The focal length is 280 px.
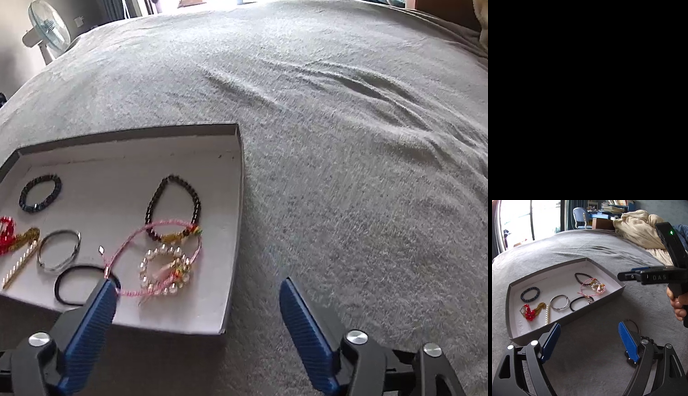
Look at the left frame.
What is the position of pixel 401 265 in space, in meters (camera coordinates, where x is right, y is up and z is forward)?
(0.124, -0.049, 0.187)

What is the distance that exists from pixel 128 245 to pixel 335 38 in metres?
0.57

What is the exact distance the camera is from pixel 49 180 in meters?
0.28

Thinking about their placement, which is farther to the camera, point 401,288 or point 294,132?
point 294,132

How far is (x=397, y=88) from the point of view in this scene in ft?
1.20

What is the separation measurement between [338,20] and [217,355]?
0.77 metres

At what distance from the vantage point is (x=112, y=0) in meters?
1.73

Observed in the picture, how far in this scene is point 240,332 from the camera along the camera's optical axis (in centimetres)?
16.6

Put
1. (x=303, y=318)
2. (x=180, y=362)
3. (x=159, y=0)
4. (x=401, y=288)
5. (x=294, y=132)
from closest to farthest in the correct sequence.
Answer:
(x=303, y=318) < (x=180, y=362) < (x=401, y=288) < (x=294, y=132) < (x=159, y=0)

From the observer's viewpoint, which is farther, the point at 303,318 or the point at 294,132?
the point at 294,132

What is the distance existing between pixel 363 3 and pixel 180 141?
0.84 metres

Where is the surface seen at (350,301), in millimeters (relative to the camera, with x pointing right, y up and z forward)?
(75, -69, 174)

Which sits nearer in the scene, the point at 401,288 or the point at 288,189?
the point at 401,288

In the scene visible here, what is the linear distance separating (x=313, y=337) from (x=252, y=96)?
1.052 ft

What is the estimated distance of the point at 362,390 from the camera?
5.3 centimetres

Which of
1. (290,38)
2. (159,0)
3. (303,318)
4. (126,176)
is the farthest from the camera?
(159,0)

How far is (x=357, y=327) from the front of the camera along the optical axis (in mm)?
162

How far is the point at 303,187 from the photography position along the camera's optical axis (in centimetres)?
24.3

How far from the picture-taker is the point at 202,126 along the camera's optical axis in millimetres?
263

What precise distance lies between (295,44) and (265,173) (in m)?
0.36

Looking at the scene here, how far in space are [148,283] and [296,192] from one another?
14.1 cm

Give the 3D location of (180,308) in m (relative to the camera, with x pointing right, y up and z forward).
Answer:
(-0.042, -0.076, 0.179)

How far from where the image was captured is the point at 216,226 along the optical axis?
22.4 centimetres
